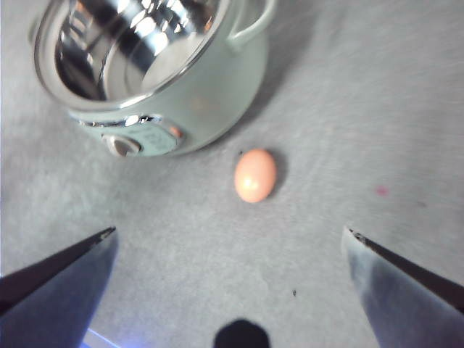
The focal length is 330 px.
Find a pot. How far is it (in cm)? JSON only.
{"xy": [134, 96], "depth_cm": 29.1}
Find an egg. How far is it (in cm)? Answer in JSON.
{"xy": [255, 170], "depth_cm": 33.9}
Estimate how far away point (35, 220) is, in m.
0.456
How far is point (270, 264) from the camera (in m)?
0.340
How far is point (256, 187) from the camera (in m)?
0.336
